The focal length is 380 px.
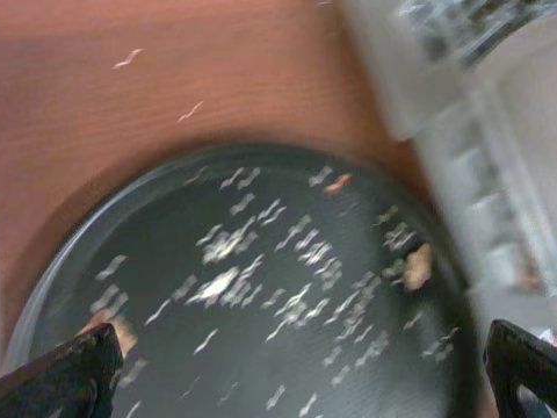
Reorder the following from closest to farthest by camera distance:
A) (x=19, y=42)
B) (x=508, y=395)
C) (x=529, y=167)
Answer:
1. (x=508, y=395)
2. (x=529, y=167)
3. (x=19, y=42)

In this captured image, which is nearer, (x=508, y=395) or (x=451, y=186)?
(x=508, y=395)

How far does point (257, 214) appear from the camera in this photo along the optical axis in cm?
32.0

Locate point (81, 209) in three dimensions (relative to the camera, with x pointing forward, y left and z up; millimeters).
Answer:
(301, 151, 0)

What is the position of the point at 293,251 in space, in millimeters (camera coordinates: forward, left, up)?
(319, -13, -36)

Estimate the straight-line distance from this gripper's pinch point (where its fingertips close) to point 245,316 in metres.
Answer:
0.217

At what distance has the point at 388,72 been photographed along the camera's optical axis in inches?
13.62

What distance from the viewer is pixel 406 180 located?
1.159ft

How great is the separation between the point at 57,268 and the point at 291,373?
7.56 inches

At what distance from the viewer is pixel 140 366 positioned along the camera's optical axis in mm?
284

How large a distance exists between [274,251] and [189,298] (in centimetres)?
7.6

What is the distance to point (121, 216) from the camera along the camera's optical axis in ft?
0.978

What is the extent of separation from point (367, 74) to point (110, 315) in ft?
1.021

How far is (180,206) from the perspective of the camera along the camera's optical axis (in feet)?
1.016

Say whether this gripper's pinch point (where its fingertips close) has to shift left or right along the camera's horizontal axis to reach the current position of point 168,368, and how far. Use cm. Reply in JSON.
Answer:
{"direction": "left", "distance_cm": 8.8}

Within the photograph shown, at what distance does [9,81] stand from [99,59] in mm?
68

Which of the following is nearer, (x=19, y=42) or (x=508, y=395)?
(x=508, y=395)

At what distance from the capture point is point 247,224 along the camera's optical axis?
317 mm

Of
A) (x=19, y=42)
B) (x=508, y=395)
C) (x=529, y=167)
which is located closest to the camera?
(x=508, y=395)

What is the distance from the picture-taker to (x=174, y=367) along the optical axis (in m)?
0.288

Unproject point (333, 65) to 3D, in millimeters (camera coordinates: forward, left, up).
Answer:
(365, -54, 140)

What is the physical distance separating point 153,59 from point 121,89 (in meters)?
0.039

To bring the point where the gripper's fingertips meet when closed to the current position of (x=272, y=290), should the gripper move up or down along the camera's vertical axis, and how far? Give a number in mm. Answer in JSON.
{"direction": "down", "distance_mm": 33}

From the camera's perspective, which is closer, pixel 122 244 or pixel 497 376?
pixel 497 376

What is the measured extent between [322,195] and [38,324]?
0.234m

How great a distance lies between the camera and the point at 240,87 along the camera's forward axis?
344mm

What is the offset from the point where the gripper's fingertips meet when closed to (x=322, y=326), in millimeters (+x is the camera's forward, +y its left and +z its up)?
(217, -30, -64)
